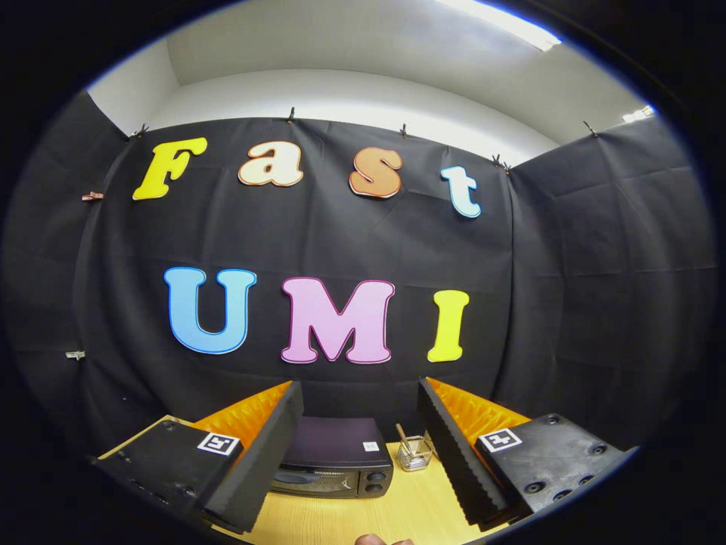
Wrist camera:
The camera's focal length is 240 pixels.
Give me the depth of pixel x=231, y=287. Use cm. A rough figure will do.
Answer:
66 centimeters
Estimate how far from the lens pixel x=240, y=272 is. Use cm. A rough figure will do.
Answer:
67 centimeters
distance camera pixel x=478, y=381
Use cm. A rough figure will do.
Answer:
80 centimeters
Which of pixel x=335, y=225 and pixel x=387, y=458 is at the front, depth-wise?
Answer:
Pixel x=387, y=458
Compute the depth of pixel x=392, y=331 in camera coordinates. Use cm. A rough figure will do.
Answer:
75 centimeters
How far is pixel x=177, y=259 from where the picture was taken, in cm? A rough figure will do.
Answer:
62 centimeters
